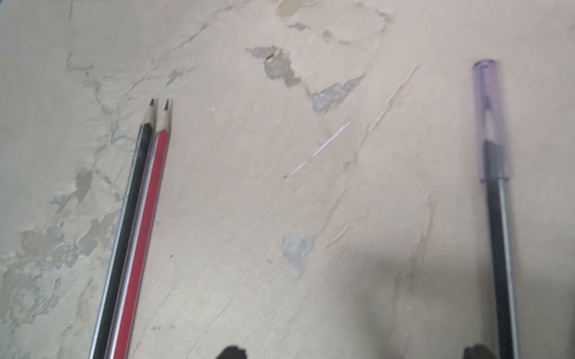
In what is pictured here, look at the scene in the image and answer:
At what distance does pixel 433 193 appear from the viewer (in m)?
0.138

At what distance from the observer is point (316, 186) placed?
0.166 m

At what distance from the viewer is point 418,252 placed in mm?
136

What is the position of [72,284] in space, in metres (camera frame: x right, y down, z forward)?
(-0.117, 0.055, 0.230)

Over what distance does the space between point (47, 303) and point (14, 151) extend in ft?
0.394

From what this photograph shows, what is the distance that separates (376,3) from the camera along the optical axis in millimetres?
175

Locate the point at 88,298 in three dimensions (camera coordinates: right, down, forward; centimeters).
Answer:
(-10.5, 6.0, 22.1)

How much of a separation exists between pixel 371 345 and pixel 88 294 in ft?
0.531

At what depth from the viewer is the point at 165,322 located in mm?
189

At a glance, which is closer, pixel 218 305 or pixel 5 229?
pixel 218 305

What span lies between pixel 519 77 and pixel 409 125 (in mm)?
48

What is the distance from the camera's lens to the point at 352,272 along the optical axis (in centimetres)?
14.7

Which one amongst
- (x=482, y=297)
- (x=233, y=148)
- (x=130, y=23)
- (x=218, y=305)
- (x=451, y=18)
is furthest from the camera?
(x=130, y=23)

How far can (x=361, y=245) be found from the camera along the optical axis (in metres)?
0.148

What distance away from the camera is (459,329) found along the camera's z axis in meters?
0.122

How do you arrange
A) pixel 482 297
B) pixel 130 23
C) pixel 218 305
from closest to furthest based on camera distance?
1. pixel 482 297
2. pixel 218 305
3. pixel 130 23

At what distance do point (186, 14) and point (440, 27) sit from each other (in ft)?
0.543

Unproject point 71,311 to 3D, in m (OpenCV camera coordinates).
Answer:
(-0.114, 0.067, 0.224)

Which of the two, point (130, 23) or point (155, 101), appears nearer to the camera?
point (155, 101)

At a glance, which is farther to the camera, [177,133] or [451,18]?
[177,133]

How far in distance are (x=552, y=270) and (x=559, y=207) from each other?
21 mm

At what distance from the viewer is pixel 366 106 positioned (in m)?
0.163

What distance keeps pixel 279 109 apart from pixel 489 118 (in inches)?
4.01
